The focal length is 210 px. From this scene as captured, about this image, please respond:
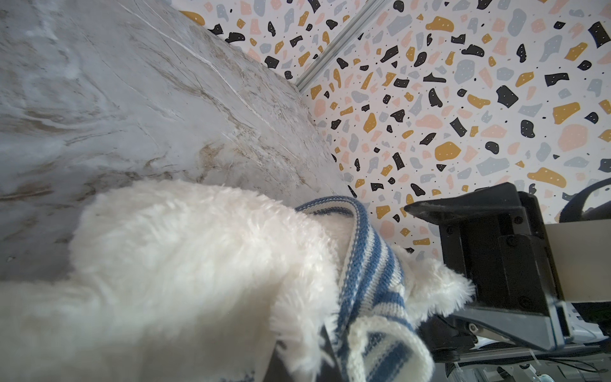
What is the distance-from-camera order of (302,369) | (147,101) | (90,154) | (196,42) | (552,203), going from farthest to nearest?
(552,203) > (196,42) > (147,101) > (90,154) > (302,369)

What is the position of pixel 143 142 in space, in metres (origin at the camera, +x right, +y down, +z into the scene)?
(-0.185, -0.064, 0.252)

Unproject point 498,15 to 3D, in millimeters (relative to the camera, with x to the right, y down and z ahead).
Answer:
(537, -475, 588)

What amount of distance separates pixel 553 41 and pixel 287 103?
0.699 m

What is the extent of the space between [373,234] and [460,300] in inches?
2.93

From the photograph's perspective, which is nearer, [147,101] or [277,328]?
[277,328]

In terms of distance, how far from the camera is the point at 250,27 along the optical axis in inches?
22.63

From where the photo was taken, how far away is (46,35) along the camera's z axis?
0.742 feet

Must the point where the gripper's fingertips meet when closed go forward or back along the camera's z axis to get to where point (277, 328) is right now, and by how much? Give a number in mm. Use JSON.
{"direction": "back", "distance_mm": 17}

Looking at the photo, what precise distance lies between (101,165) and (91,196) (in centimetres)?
3.4

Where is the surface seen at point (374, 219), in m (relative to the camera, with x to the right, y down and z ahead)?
(0.266, 0.065, 0.782)

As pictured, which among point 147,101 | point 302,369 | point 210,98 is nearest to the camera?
point 302,369

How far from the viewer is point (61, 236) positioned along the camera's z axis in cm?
16.7

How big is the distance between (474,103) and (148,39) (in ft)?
2.632

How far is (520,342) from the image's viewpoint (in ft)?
0.452

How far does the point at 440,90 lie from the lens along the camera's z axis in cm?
66.1

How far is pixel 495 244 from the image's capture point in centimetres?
17.9

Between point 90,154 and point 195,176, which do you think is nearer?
point 90,154

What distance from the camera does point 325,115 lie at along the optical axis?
82.8cm

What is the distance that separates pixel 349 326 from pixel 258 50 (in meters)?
0.734

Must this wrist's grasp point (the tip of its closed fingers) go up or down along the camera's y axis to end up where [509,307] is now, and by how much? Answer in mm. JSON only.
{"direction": "down", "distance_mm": 22}

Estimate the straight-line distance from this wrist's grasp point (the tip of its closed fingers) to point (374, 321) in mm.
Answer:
41

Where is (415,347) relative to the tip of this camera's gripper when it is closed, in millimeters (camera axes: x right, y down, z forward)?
(55, 15, 9)

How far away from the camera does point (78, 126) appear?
8.28 inches

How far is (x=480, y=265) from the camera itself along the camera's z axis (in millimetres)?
186

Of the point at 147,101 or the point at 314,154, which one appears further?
the point at 314,154

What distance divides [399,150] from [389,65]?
263mm
